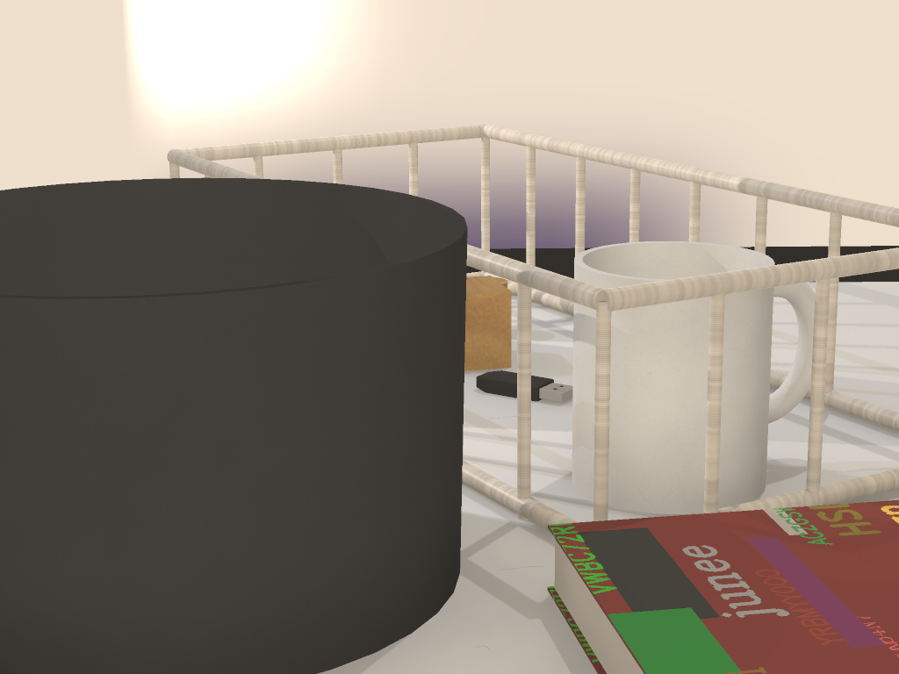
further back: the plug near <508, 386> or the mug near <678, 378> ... the plug
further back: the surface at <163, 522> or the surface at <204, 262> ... the surface at <204, 262>
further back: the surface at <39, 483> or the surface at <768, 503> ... the surface at <768, 503>
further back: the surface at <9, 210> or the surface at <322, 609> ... the surface at <9, 210>
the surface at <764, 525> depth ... 54 centimetres
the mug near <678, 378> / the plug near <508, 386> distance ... 17 centimetres
